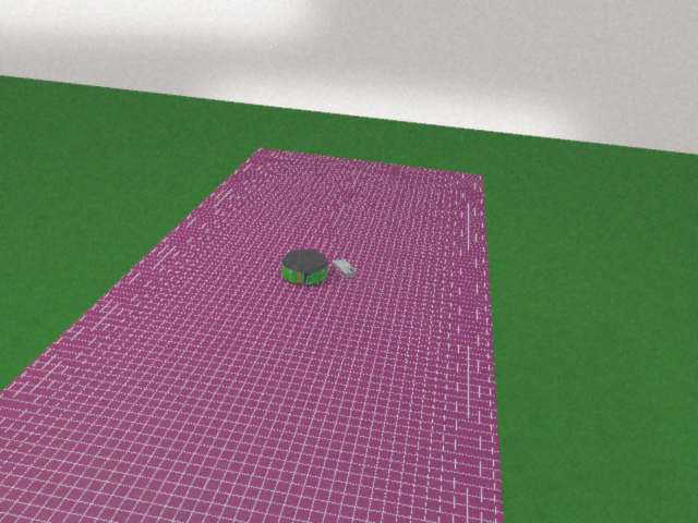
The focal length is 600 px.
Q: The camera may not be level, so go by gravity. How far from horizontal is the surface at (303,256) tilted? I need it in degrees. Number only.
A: 0
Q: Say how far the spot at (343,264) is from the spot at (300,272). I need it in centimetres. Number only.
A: 11
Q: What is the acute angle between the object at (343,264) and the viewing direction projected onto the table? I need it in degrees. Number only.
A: 30
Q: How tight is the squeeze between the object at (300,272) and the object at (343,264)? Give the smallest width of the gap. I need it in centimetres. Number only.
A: 2
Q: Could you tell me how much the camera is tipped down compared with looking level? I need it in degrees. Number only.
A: 28
